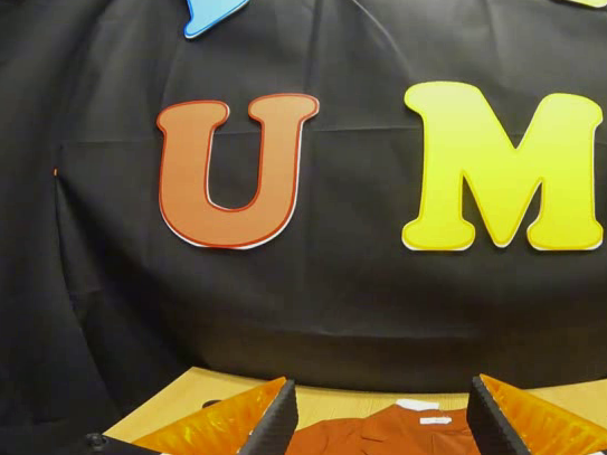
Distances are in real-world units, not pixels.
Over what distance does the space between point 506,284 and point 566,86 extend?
38.0 centimetres

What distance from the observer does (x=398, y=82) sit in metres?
0.488

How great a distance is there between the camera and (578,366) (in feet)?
1.508

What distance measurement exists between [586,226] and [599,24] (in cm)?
45.8

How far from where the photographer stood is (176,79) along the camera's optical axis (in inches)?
23.73

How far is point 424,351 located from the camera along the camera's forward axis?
0.517 meters

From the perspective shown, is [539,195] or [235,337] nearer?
[539,195]

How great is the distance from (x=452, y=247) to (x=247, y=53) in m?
0.513

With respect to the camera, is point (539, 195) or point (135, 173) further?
point (135, 173)

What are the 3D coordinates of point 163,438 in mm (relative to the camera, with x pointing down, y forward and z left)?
(72, 88, 49)

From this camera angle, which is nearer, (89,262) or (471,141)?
(471,141)

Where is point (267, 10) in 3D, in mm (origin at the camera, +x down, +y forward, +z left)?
(-459, 561, 96)

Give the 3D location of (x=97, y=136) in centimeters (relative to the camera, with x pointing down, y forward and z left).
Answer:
(-20.3, 61.9, 42.9)

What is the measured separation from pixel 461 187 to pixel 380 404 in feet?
1.394

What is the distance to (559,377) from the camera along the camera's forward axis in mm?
473

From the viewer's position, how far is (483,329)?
0.481 metres

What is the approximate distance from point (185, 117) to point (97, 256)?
350 millimetres

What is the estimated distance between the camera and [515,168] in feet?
1.432

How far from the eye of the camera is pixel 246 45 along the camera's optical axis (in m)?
0.571

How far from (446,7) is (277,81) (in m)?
0.325

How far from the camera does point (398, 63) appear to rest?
1.600ft
